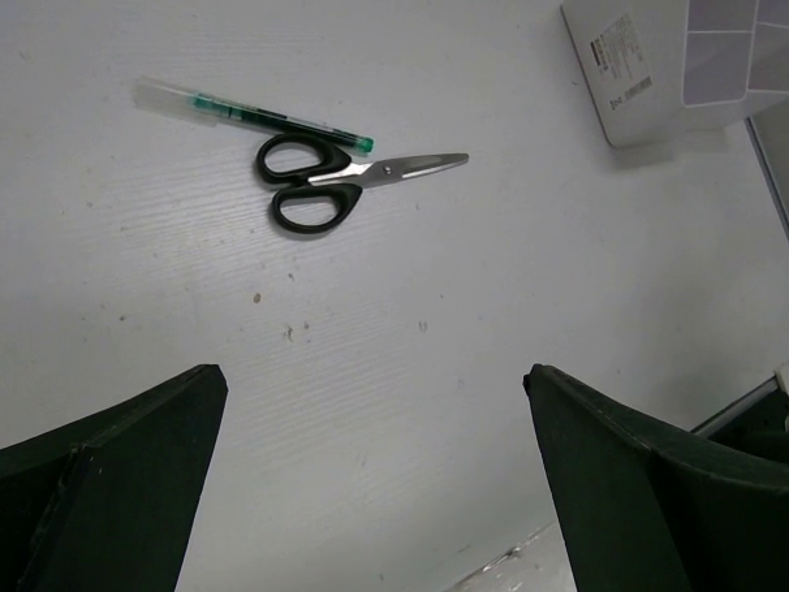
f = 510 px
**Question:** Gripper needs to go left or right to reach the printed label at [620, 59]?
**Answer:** right

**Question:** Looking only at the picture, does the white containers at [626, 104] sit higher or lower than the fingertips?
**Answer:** Higher.

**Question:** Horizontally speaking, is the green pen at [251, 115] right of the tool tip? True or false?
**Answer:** False.

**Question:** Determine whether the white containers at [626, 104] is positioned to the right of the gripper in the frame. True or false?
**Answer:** True.

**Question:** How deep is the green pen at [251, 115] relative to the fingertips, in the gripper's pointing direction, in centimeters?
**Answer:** 20.8

